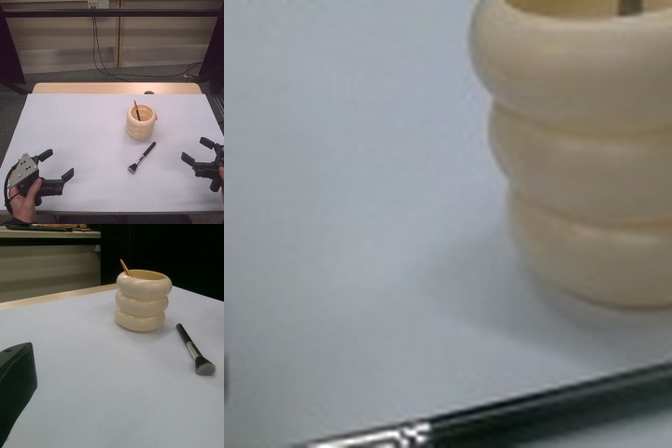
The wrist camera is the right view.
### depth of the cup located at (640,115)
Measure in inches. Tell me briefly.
9.8 inches from the camera.

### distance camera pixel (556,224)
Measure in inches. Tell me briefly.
11.5 inches, roughly.

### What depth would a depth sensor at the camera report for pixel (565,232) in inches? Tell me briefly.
11.5 inches or so.

